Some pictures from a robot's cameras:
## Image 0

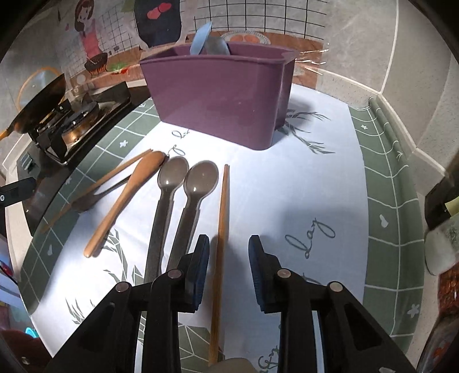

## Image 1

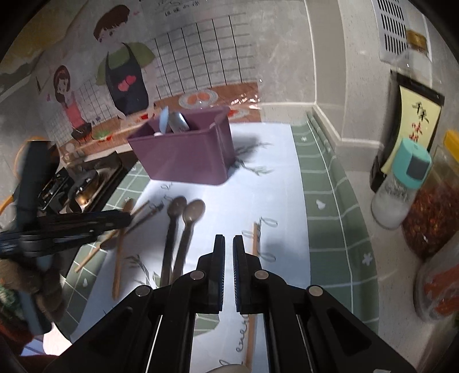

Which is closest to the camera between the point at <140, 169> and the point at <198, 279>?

point at <198, 279>

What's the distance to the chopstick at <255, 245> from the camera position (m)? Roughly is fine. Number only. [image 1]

0.21

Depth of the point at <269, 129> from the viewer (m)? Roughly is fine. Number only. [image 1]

0.41

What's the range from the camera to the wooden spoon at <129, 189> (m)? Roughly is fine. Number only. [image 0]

0.17

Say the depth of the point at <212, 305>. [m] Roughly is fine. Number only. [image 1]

0.06

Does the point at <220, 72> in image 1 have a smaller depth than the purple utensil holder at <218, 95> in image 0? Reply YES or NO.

NO

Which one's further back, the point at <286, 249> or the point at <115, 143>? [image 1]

point at <115, 143>

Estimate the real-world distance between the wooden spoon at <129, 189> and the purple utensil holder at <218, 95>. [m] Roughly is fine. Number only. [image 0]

0.13

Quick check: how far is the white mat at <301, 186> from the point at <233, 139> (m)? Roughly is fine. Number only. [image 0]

0.09

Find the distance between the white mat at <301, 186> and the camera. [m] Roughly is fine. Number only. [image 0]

0.16

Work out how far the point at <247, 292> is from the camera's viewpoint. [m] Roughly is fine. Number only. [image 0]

0.11

